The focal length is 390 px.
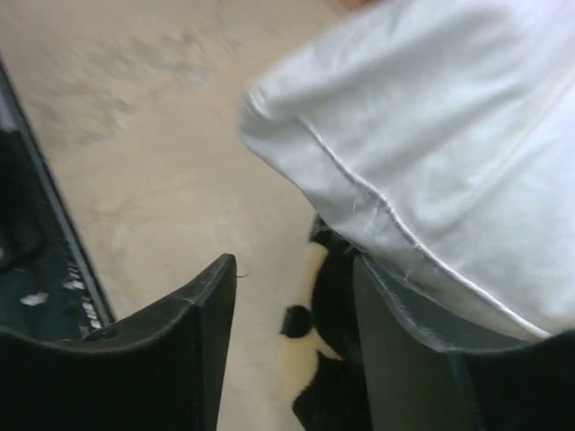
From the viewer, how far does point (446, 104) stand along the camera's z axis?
0.119 m

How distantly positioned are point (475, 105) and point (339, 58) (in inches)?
1.77

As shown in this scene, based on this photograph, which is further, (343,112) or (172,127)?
(172,127)

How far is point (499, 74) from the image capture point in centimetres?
11.5

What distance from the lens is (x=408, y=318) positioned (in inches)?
3.32

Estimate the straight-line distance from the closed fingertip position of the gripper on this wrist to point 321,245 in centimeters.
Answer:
14.1

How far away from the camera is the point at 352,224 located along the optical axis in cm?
13.9

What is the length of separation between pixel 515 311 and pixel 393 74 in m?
0.082

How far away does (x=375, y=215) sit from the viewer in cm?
13.3

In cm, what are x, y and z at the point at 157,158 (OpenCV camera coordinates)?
(-11.0, -4.8, 33.5)

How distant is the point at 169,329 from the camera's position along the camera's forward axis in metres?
0.079

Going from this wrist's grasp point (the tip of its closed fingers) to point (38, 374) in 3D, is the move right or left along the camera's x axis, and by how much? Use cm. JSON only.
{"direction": "left", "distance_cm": 2.9}

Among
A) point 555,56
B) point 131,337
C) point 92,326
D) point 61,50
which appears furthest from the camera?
point 61,50

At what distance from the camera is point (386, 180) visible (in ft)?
0.426

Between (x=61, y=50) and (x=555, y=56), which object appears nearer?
(x=555, y=56)

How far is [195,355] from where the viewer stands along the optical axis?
3.40 inches

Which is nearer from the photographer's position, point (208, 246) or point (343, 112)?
point (343, 112)

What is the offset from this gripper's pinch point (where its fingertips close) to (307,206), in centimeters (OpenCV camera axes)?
(1.3, -2.5, 16.1)

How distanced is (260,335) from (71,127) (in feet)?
0.828

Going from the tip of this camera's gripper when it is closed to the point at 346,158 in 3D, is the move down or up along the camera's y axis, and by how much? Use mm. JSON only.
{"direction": "up", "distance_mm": 37}

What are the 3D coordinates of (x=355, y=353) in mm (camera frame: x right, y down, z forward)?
(45, 92, 257)

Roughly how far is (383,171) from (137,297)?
8.78 inches

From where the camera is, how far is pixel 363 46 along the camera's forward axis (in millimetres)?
122

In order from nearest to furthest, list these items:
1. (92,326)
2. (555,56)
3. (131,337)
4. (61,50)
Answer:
1. (131,337)
2. (555,56)
3. (92,326)
4. (61,50)

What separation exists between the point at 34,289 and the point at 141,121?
16.2 cm

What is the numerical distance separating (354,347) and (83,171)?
0.262 metres

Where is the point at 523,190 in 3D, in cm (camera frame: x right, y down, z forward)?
(7.3, -0.8, 11.7)
